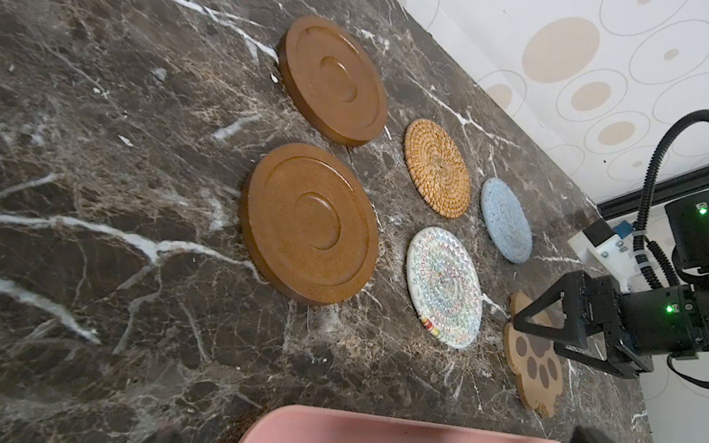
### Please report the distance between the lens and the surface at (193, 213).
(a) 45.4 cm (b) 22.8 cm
(b) 22.8 cm

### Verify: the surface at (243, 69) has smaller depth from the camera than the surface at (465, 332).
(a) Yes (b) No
(a) Yes

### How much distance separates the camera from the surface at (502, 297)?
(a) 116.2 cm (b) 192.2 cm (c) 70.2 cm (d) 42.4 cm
(d) 42.4 cm

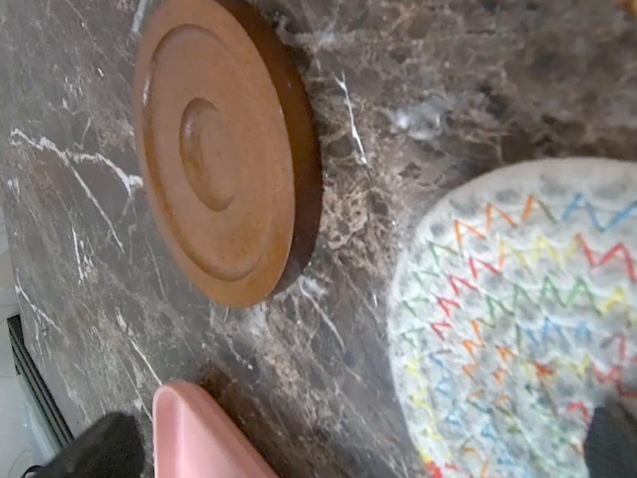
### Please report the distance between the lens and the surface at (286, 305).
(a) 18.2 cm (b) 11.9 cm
(a) 18.2 cm

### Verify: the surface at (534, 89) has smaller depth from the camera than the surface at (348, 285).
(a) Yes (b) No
(a) Yes

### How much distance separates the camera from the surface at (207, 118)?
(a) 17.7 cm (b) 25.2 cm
(a) 17.7 cm

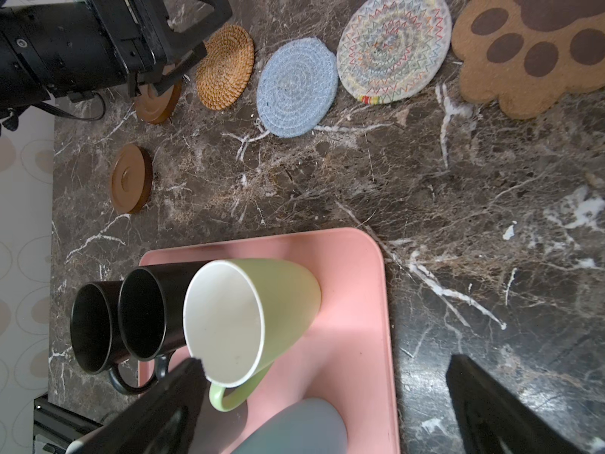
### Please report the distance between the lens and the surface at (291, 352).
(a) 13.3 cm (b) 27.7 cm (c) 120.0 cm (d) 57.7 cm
(b) 27.7 cm

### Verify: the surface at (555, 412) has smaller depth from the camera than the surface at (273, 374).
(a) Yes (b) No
(a) Yes

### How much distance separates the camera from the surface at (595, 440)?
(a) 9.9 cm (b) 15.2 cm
(b) 15.2 cm

